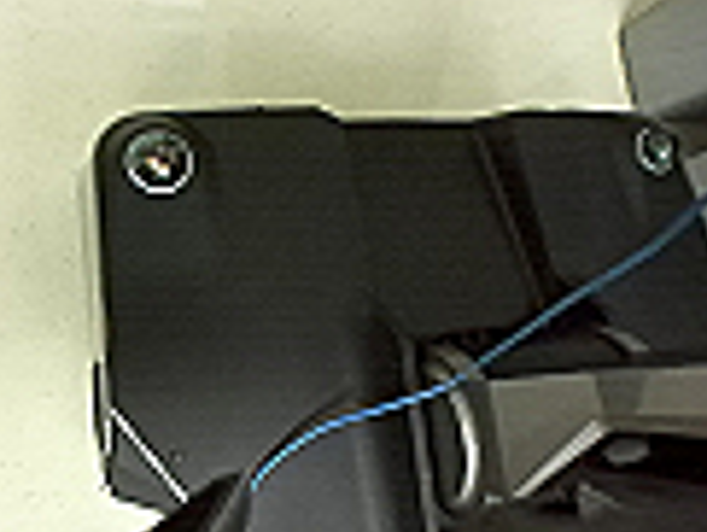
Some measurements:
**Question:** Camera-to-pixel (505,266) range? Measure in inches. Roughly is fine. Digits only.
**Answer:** 22

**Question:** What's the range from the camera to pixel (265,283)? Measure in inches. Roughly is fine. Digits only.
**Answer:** 17

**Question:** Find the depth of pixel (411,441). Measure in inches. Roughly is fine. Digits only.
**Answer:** 16

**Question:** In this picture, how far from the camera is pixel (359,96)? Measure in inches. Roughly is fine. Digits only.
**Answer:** 33

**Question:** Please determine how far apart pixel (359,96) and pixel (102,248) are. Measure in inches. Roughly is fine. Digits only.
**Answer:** 22

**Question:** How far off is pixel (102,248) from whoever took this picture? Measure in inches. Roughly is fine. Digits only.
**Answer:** 16

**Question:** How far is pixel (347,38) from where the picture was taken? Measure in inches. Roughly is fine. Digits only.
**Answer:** 34

